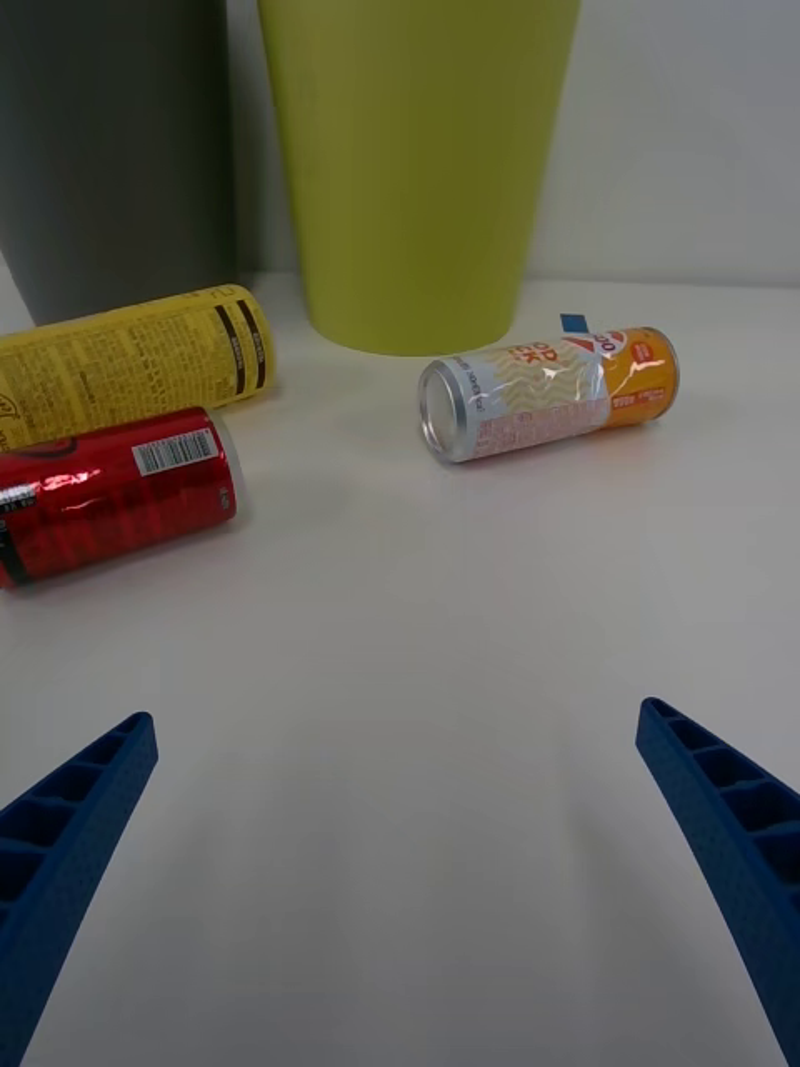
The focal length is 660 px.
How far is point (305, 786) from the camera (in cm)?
20.1
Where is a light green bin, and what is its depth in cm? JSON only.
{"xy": [419, 169], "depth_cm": 36.6}
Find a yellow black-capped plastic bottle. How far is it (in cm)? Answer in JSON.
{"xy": [135, 362], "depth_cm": 32.8}
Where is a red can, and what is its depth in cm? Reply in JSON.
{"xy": [109, 495], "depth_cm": 25.4}
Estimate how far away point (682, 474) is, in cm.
33.9
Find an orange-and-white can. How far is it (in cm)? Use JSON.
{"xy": [547, 392], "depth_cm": 32.4}
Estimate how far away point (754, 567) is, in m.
0.282
